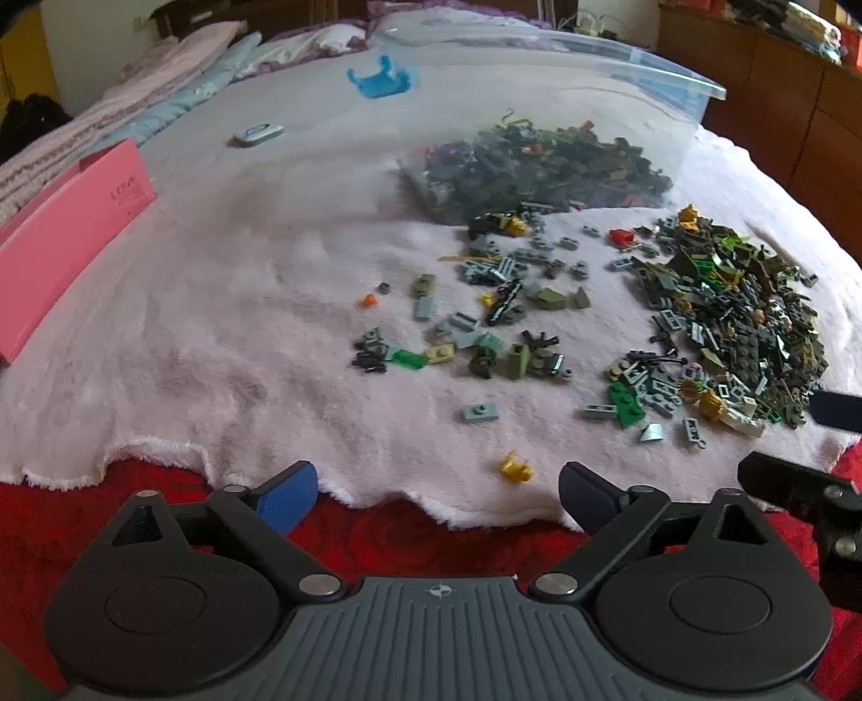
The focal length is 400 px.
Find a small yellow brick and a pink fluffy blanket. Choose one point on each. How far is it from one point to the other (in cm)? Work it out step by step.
Small yellow brick: at (516, 468), depth: about 17.1 cm
Pink fluffy blanket: at (215, 335), depth: about 22.9 cm
Offset across the image: about 18.9 cm
Depth offset = 22.9 - 17.1 = 5.8 cm
Total distance = sqrt(offset across the image^2 + depth offset^2) = sqrt(18.9^2 + 5.8^2) = 19.8 cm
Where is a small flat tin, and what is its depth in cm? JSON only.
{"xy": [258, 133], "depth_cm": 47.1}
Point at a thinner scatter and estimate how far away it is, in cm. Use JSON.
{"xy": [485, 323], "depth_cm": 23.0}
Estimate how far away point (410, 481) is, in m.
0.170
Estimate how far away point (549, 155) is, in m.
0.261
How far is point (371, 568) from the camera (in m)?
0.148
